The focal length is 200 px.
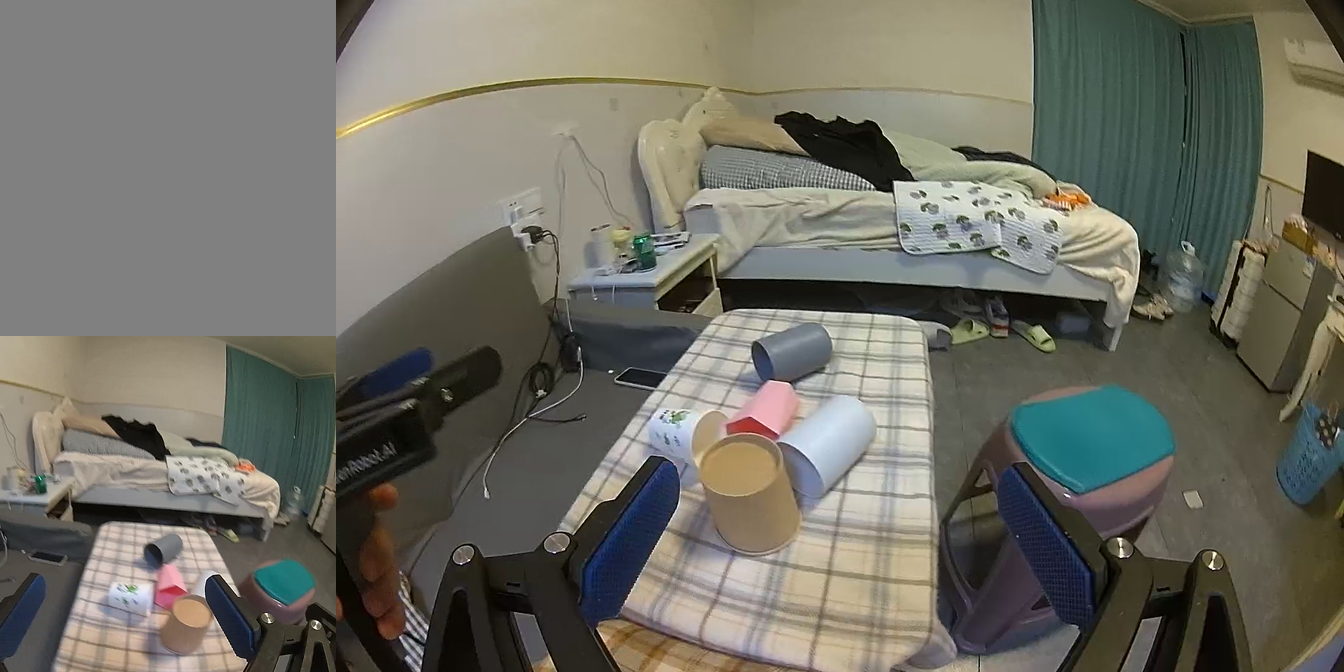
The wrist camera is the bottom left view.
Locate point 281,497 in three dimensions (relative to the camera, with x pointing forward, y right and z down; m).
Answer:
(3.256, 2.100, -0.148)

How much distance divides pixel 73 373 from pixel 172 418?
1.50 m

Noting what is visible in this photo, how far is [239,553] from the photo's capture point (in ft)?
5.21

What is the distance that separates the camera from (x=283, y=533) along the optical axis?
7.025 feet

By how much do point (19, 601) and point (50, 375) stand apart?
6.666ft

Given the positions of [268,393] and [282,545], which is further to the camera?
[268,393]

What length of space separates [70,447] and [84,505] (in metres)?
0.55

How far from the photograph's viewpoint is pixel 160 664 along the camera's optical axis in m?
0.27

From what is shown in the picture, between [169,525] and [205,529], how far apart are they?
1.100ft

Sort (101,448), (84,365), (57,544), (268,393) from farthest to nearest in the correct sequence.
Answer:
(268,393) → (84,365) → (101,448) → (57,544)

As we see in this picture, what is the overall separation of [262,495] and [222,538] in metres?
0.53

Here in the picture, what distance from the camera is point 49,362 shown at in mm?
1261

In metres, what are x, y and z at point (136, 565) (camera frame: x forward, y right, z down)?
(0.514, -0.081, 0.164)

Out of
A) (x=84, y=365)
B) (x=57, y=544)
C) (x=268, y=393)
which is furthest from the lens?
(x=268, y=393)

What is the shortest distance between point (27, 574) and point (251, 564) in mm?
1517

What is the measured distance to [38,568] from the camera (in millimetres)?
646

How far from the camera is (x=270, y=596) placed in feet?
1.75

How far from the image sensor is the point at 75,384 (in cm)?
200.5

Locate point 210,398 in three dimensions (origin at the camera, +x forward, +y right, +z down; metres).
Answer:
(2.722, 0.714, -1.580)

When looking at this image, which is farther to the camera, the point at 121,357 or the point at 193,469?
the point at 121,357

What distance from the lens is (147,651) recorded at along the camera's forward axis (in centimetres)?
28.6

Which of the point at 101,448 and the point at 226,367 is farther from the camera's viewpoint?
the point at 226,367

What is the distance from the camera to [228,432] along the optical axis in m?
2.95
